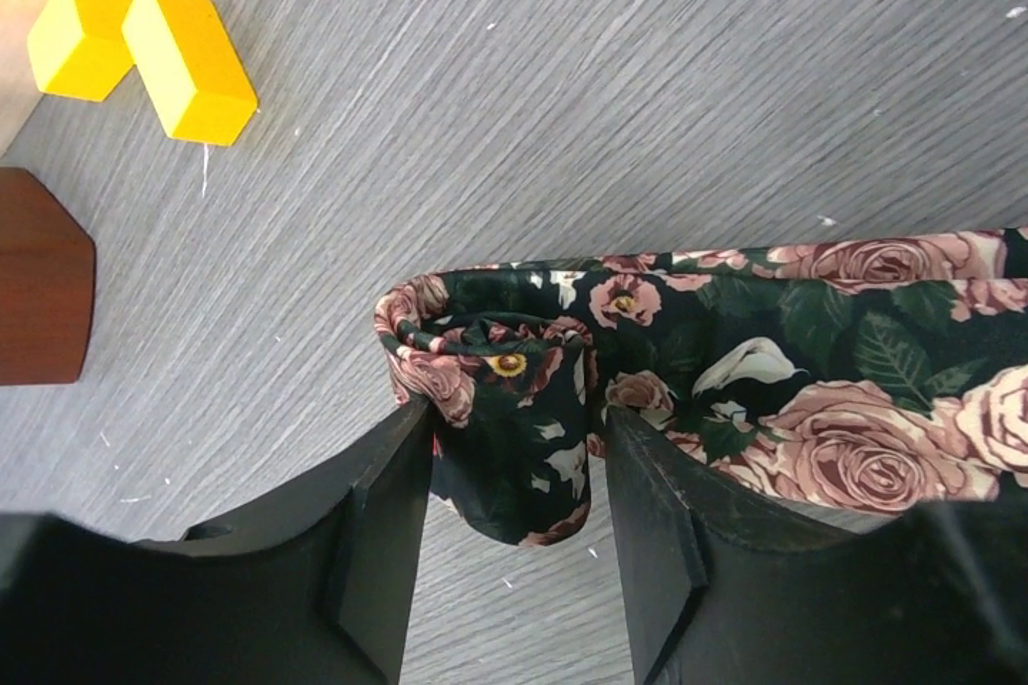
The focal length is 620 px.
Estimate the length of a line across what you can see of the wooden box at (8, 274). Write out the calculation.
True size ≈ 11.8 cm
Edge pixels: (8, 169), (8, 384)
Size in the image = 384 - 169 = 215 px
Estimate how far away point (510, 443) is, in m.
0.131
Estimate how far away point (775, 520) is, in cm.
7.7
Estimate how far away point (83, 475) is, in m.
0.367
